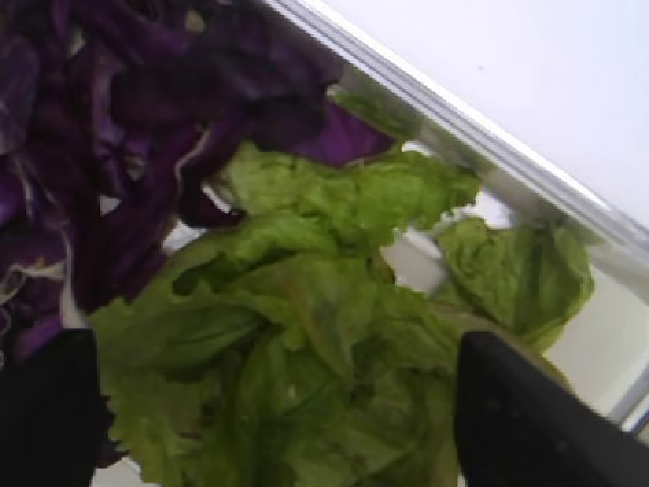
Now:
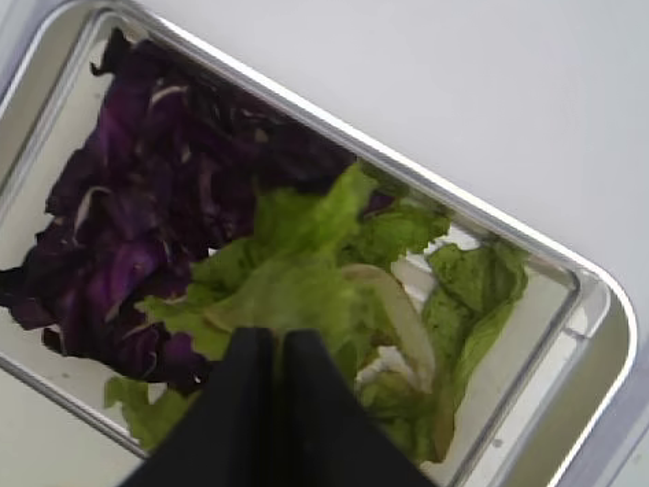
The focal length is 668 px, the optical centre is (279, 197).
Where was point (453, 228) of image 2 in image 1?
[482, 192]
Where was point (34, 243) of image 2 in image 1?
out of view
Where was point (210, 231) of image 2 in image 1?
[103, 167]
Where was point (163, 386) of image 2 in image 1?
hidden
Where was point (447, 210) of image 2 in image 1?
[479, 165]
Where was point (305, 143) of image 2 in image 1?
[263, 38]
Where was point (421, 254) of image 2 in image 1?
[430, 231]
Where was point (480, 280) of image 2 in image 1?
[516, 278]
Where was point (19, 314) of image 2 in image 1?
out of view
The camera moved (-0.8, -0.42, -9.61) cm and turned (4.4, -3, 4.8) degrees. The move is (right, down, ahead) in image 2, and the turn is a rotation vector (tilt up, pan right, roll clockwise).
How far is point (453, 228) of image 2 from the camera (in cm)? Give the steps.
In image 1: (482, 192)
Lens distortion: small
Corrected for the turn = (482, 192) rotated by (-4.4, 3, -4.8) degrees = (522, 225)
Parallax in x = 522 - 453 = 69 px
Pixels from centre = 522 - 279 = 243 px
Depth = (focal length * move right - pixels from centre * move ahead) / parallax = (668 * (-0.8) - 243 * (-9.61)) / 69 = (-534.4 - (-2335.23)) / 69 = 1800.83 / 69 = 26.1 cm
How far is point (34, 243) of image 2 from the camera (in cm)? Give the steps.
In image 1: out of view, so can't triangulate
Depth ≈ 28.7 cm
